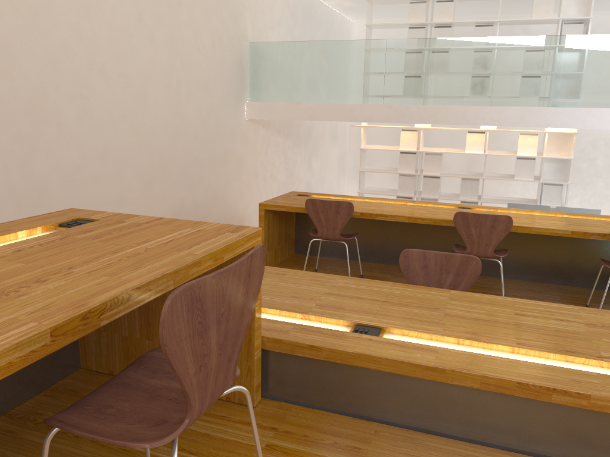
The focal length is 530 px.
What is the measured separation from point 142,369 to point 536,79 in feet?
19.3

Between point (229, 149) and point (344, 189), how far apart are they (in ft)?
18.6

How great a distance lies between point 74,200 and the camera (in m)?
4.32

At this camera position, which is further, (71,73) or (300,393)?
(71,73)

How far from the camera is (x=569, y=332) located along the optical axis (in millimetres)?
1870

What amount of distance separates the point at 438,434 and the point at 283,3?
7.46 meters

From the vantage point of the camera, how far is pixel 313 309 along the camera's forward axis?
6.64 feet

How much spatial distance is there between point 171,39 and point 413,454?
490cm

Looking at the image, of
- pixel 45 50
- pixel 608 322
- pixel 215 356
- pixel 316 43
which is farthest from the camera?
pixel 316 43

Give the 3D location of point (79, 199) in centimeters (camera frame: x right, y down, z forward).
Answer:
(-187, -24, 437)

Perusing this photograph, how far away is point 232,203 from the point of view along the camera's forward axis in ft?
22.8

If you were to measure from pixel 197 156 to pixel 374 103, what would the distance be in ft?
7.47

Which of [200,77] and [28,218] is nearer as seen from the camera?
[28,218]

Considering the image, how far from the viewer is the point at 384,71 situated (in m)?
6.45

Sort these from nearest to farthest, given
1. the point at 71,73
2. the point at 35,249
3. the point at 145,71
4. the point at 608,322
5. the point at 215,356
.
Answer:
the point at 215,356 < the point at 35,249 < the point at 608,322 < the point at 71,73 < the point at 145,71

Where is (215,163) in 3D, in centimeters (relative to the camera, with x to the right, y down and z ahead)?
(-109, -79, 643)

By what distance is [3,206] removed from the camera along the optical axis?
370 centimetres

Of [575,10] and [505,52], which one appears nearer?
[505,52]

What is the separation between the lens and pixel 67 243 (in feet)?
4.66

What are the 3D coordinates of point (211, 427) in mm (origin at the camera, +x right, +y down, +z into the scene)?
(-293, 623, 1651)

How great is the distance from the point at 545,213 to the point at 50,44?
4.01 meters

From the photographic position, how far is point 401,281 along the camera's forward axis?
436 centimetres

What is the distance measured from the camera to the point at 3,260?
4.10ft
